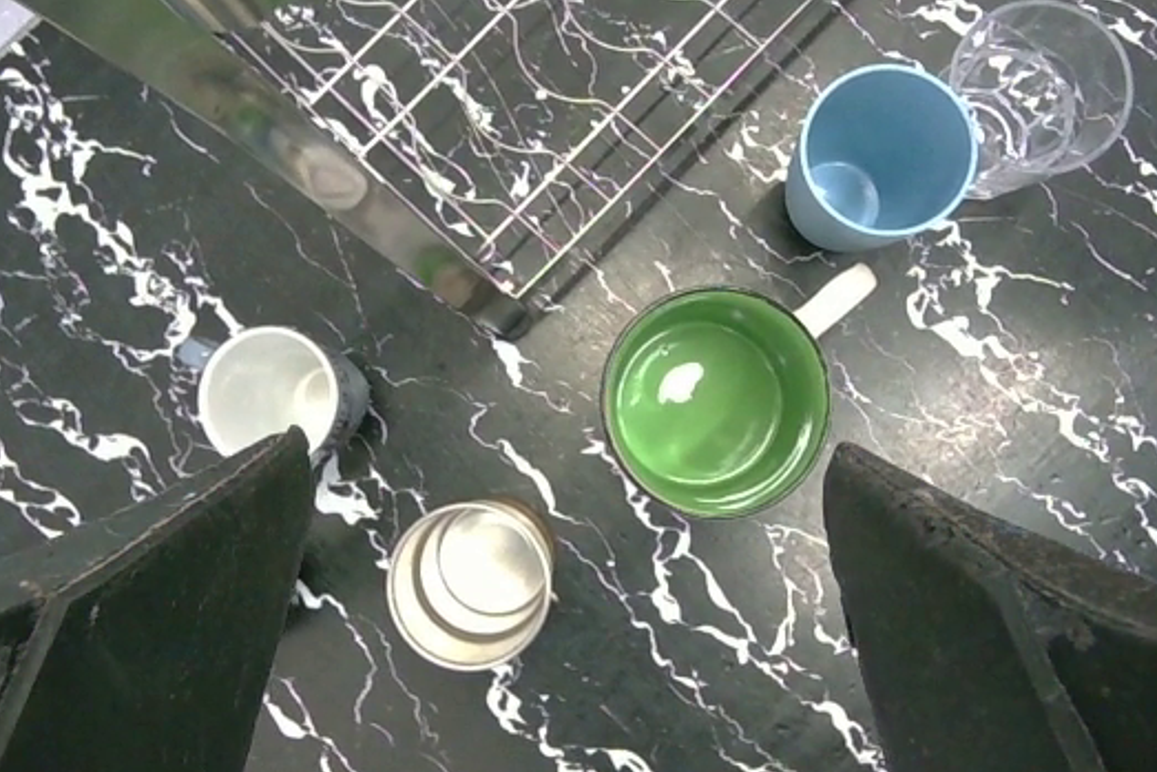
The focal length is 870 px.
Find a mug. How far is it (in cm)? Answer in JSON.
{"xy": [713, 397], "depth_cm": 44.2}
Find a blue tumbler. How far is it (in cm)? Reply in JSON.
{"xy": [886, 153], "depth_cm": 45.0}
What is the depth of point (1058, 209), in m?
0.481
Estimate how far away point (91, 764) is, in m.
0.083
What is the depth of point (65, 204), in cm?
52.0
